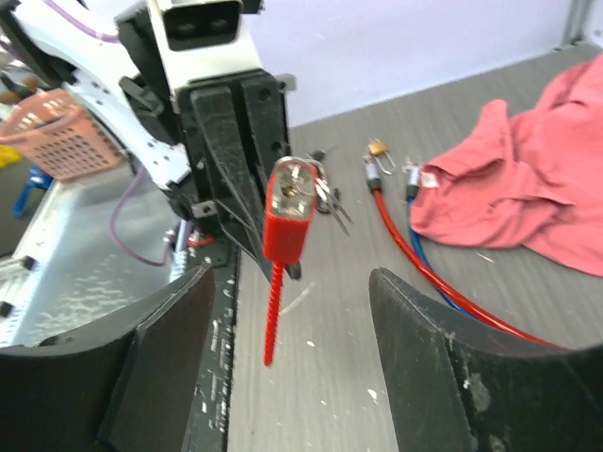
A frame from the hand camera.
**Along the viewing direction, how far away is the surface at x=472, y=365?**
I'd say 65 millimetres.

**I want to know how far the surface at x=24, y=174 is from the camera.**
It's 1145 millimetres away.

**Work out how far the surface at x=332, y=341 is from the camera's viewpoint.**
Roughly 508 millimetres from the viewpoint.

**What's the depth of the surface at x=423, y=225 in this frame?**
Approximately 551 millimetres.

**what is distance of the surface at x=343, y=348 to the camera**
About 496 millimetres.

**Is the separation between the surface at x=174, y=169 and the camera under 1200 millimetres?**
Yep

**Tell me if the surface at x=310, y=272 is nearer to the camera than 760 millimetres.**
Yep

